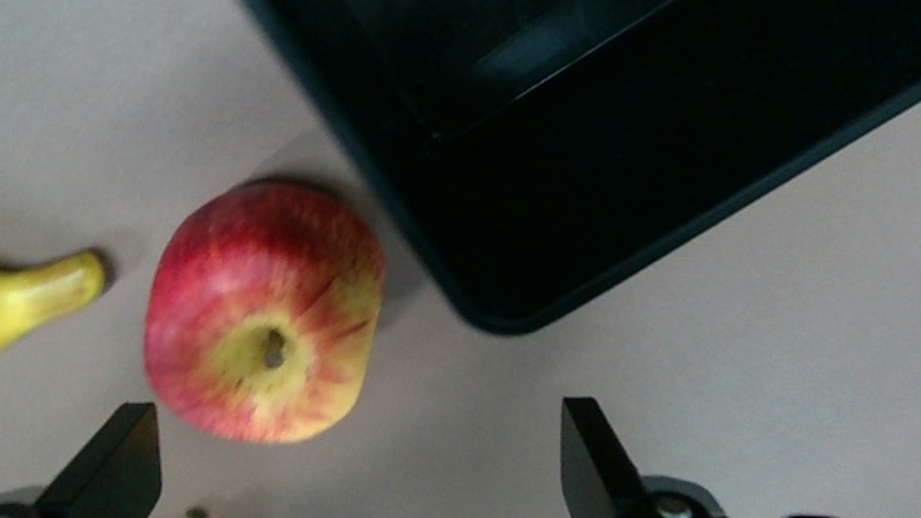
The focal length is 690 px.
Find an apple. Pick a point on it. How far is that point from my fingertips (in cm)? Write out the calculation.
Where the fingertips would meet: pixel (364, 415), depth ≈ 16.4 cm
Apple: pixel (266, 291), depth ≈ 17.3 cm
Forward = object depth − fingertip depth = 17.3 − 16.4 = 0.9 cm
Right of the fingertips ≈ -2.5 cm
Down from the fingertips ≈ -2.8 cm
Total distance = √(forward² + right² + down²) = √(0.9² + (-2.5)² + (-2.8)²) = 3.9 cm
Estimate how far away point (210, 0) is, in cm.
20.6
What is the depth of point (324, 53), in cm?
20.1
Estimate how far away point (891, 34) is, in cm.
14.3
